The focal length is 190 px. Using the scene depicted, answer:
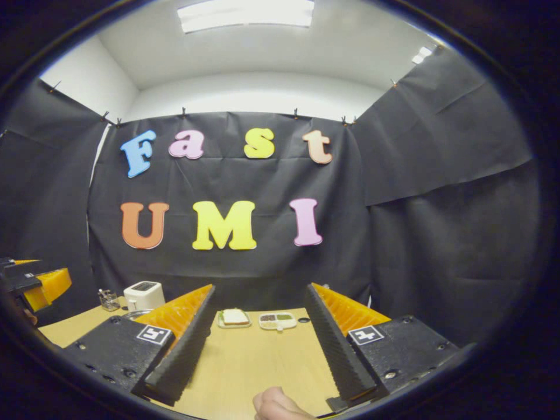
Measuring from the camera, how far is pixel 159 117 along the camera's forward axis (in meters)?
1.021

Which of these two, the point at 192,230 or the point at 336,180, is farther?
the point at 336,180

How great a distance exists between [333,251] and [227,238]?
2.041 ft

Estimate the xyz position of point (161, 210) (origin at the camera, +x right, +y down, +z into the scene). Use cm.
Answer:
(-68.0, 0.2, 93.0)

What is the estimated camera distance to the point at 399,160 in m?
0.859

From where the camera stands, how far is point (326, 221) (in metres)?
1.113

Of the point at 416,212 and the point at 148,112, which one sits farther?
the point at 148,112

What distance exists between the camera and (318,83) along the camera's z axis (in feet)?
5.132

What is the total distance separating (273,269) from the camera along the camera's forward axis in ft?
3.257

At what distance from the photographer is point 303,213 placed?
1.101 meters

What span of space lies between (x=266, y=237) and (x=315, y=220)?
0.997 feet

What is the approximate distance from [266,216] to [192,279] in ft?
1.918

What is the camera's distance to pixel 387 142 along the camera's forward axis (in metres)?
0.938

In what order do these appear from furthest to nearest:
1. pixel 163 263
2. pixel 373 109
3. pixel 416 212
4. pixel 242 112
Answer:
pixel 242 112 → pixel 373 109 → pixel 163 263 → pixel 416 212

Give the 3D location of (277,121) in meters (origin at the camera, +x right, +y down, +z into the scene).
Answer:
(0.001, -0.746, 1.262)

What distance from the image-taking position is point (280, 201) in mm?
1107

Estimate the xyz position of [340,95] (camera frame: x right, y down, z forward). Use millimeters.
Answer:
(674, -1341, 1547)

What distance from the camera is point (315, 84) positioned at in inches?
60.93

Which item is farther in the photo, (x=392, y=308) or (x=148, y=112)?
(x=148, y=112)

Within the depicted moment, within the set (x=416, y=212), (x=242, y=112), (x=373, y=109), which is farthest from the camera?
(x=242, y=112)

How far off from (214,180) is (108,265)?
2.917 feet

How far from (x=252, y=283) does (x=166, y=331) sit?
0.983 meters

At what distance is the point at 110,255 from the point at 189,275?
1.690 ft
